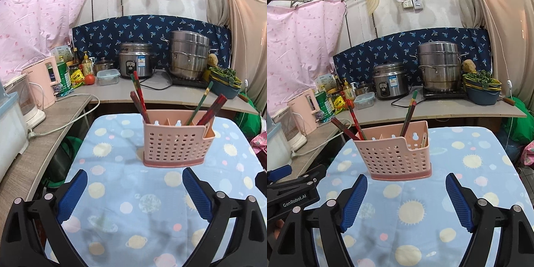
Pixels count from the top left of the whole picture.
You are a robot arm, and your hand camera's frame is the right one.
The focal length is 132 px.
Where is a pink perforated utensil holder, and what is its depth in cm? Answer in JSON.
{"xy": [397, 157], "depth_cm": 32.0}
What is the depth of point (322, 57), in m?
0.790
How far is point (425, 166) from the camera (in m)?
0.340
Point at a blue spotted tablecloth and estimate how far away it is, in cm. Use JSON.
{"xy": [432, 198], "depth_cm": 30.0}
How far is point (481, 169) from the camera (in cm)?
33.9
